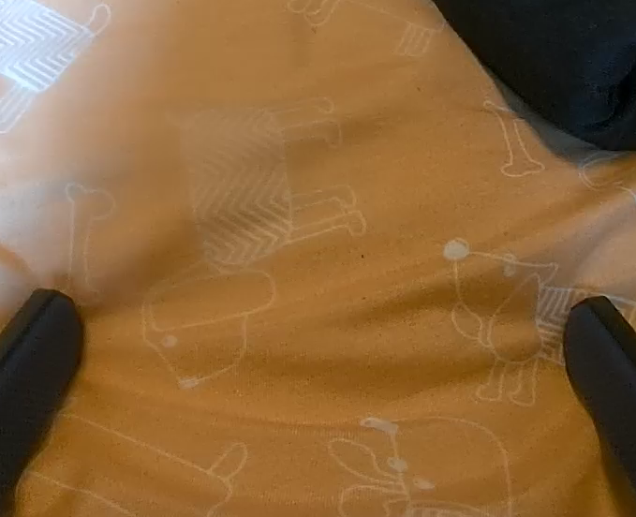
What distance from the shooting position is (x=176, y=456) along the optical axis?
0.092 metres

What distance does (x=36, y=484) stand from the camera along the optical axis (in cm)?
8.5

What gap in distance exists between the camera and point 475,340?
10.8cm

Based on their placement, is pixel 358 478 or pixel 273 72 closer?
pixel 358 478

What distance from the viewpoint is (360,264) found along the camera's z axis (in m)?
0.111

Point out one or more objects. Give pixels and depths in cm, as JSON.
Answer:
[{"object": "orange bedspread", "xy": [140, 124], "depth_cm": 11.9}]

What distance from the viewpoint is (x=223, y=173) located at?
0.117m

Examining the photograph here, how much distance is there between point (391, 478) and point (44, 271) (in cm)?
7.3

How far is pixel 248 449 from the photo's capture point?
95mm

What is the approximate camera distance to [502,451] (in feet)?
0.321

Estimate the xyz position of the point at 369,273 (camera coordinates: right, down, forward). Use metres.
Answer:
(0.010, 0.003, 0.109)

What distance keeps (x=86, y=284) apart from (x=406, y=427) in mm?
64

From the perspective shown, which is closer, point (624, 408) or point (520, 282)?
point (624, 408)

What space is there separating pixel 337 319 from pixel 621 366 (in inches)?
2.00

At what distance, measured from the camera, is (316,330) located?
103 millimetres

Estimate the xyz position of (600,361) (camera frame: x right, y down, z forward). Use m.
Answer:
(0.050, 0.021, 0.095)

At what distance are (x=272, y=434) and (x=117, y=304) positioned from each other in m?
0.037
